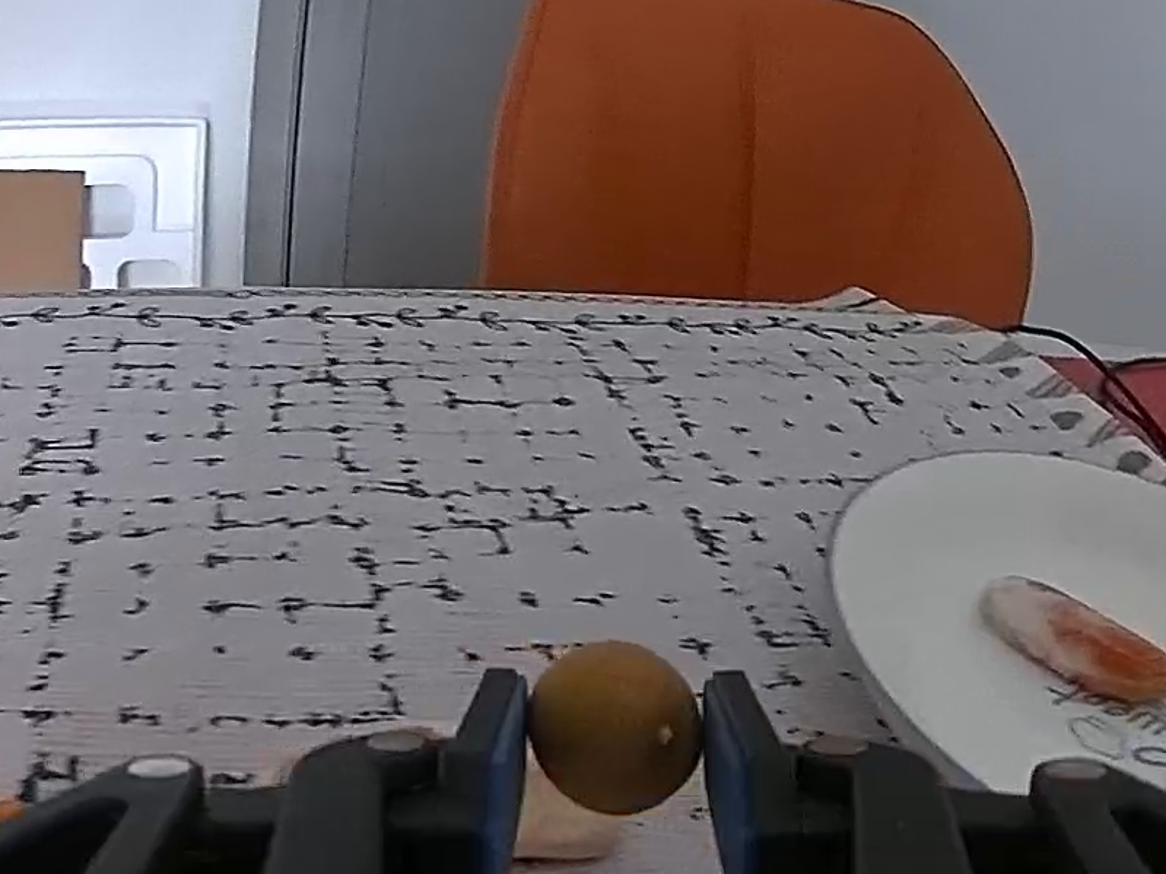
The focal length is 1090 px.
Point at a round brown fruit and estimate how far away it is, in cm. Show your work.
Pixel: (612, 718)
Endpoints: (556, 785), (673, 668)
Size in pixels = sqrt((673 - 556)^2 + (785 - 668)^2) = 165 px
True size ≈ 2.2 cm
Depth = focal length * true size / size in pixels = 1090 * 2.2 / 165 = 14.5 cm
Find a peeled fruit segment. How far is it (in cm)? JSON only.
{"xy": [1041, 620], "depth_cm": 30.5}
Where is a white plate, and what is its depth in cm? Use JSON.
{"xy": [927, 534], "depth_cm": 32.8}
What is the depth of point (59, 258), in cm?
146.1
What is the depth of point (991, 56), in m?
1.289
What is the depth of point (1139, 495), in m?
0.356
